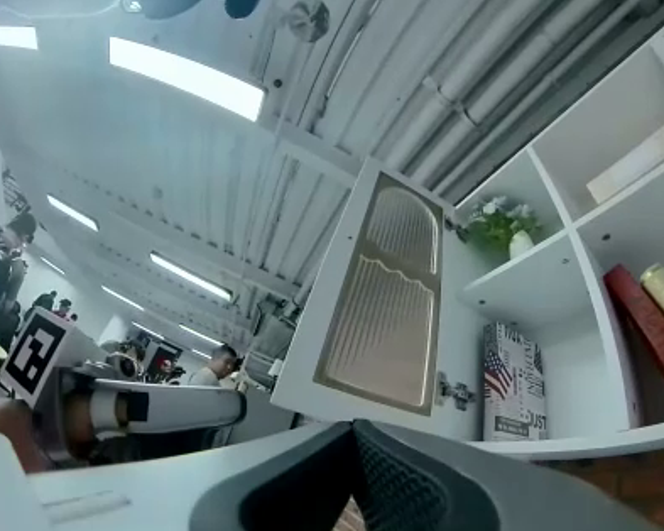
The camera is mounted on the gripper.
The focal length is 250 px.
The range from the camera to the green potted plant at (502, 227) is 23.0 in.
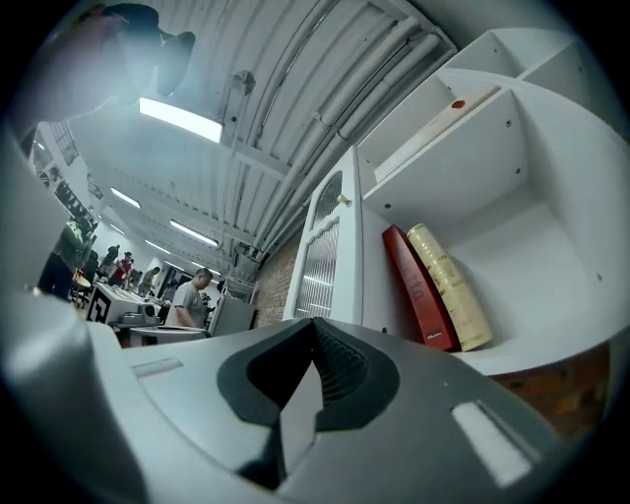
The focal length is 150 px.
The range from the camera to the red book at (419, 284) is 8.1 in.
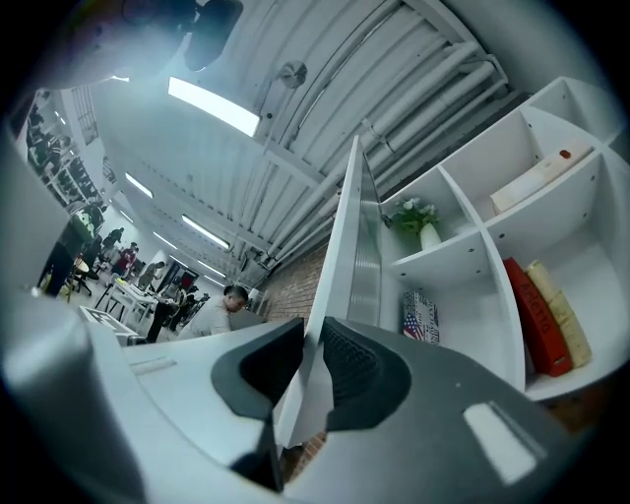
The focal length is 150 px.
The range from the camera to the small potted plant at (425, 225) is 18.4 in.
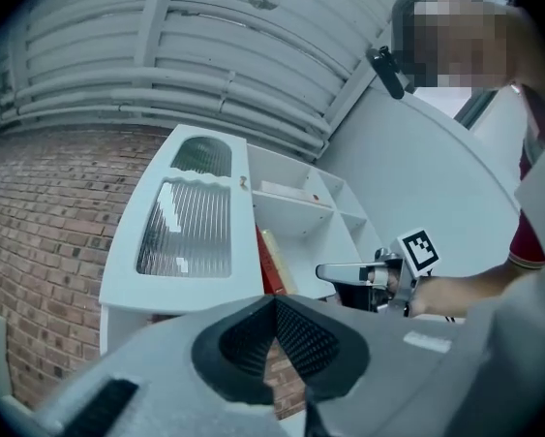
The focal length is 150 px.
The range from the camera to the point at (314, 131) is 55.1 in.
